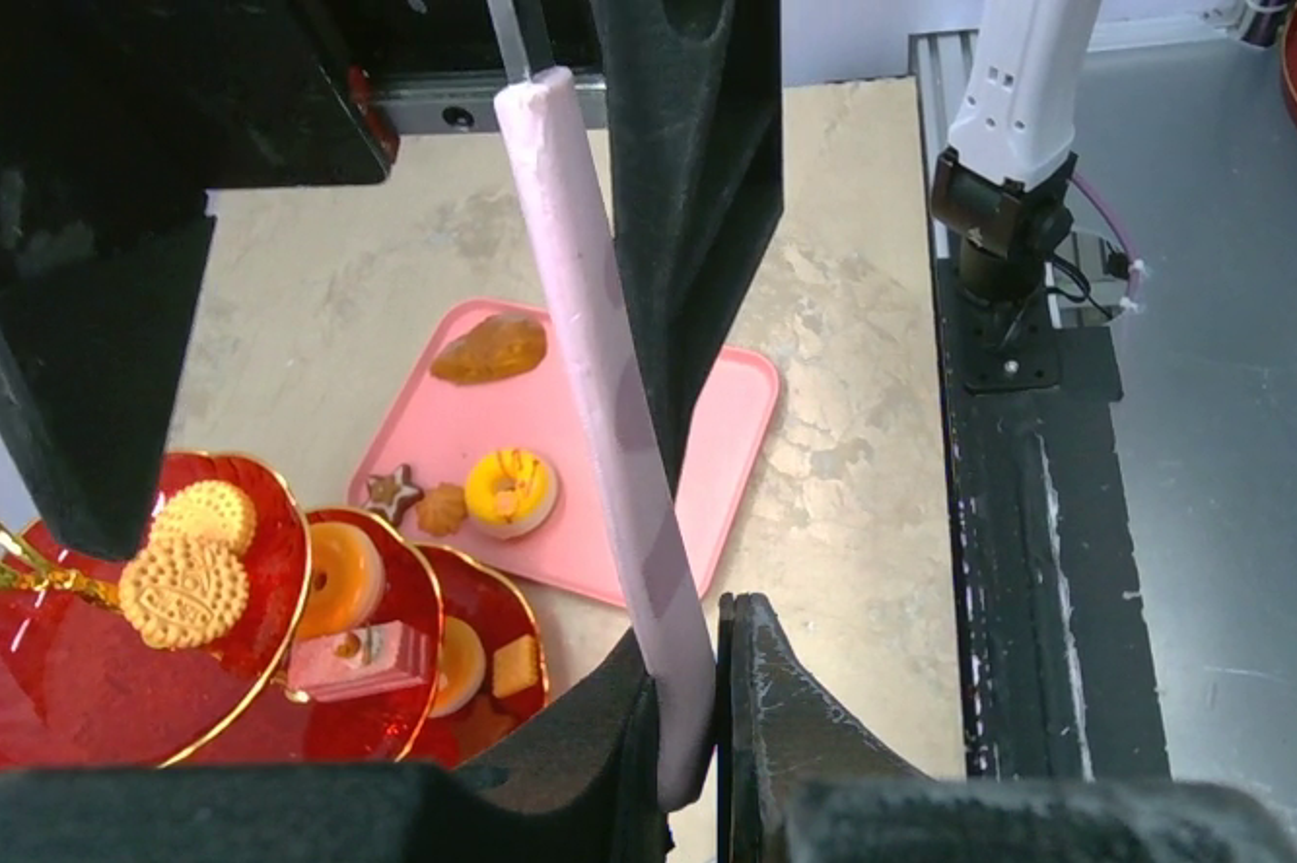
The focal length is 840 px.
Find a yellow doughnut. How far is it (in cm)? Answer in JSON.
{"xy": [510, 490], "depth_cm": 61.6}
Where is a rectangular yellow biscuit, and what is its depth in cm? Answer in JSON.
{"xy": [516, 671], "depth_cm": 55.3}
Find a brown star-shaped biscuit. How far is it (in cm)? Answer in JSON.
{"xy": [389, 490], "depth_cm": 64.5}
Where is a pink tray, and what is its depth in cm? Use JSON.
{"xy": [454, 422], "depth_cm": 67.7}
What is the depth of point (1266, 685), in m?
0.507
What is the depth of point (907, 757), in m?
0.524
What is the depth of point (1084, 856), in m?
0.032
